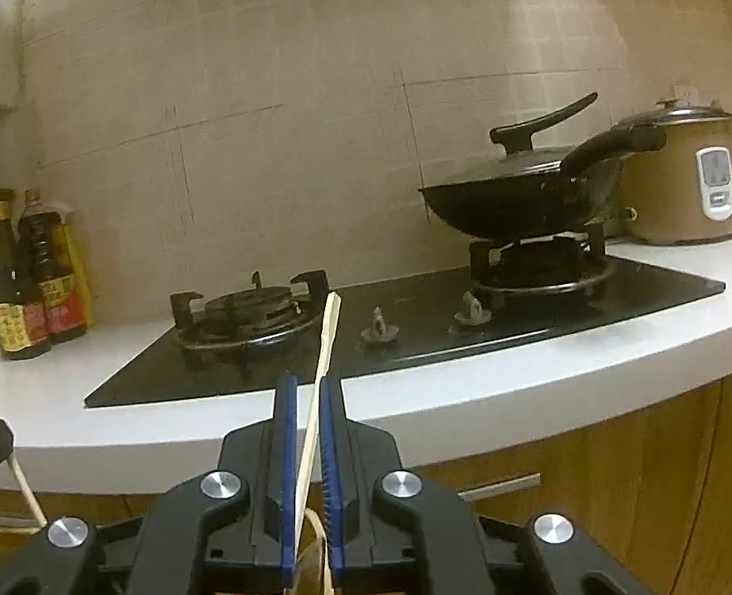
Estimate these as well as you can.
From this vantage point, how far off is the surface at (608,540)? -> Roughly 43.7 centimeters.
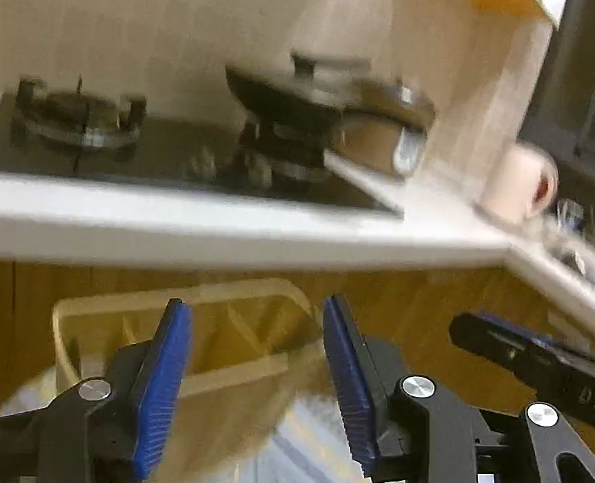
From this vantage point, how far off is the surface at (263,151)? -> Roughly 83.2 centimeters.
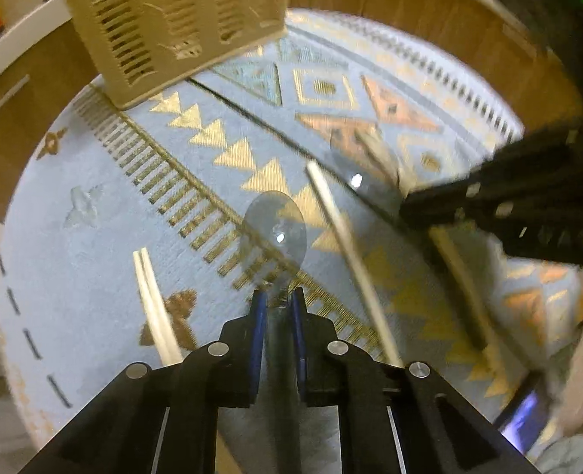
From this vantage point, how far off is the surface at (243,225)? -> Roughly 14.8 centimeters.
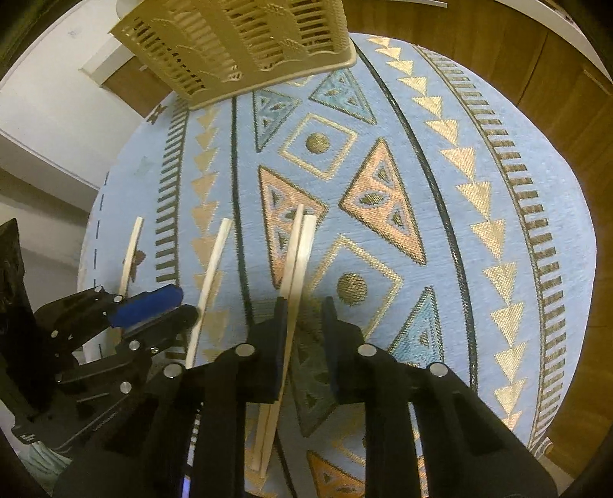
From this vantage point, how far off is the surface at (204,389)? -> Roughly 6.5 centimeters.
